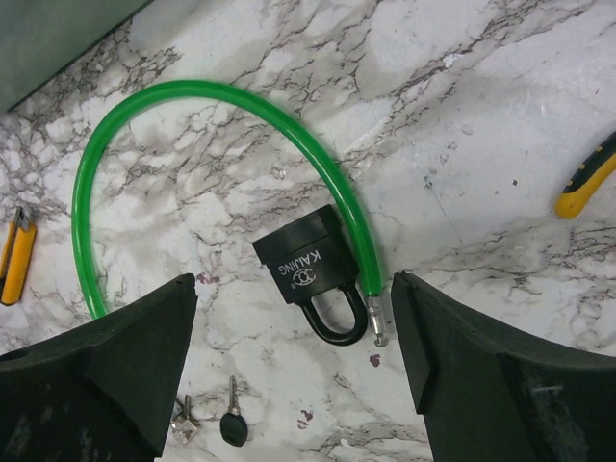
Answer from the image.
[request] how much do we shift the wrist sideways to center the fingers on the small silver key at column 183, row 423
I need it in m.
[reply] I'd say 0.116 m left.
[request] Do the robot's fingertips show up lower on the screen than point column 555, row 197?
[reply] Yes.
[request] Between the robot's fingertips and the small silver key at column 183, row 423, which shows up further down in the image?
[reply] The small silver key at column 183, row 423 is further down in the image.
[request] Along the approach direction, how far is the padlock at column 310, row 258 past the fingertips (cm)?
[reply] Approximately 5.5 cm.
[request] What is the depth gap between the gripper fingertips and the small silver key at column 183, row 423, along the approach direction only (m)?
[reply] 0.011 m or so.
